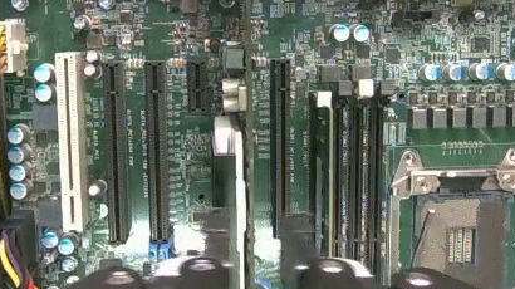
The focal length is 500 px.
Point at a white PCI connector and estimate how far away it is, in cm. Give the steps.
Location: (69, 64)
Edge pixels: (69, 53), (74, 230)
Size in pixels = √((74 − 69)² + (230 − 53)²) = 177 px
Actual size ≈ 8.4 cm
Depth = focal length × actual size / size in pixels = 500 × 8.4 / 177 = 23.7 cm
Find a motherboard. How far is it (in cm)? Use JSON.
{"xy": [186, 112], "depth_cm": 24.6}
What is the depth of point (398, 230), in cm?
25.5
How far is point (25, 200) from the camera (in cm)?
24.4
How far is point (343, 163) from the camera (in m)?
0.249
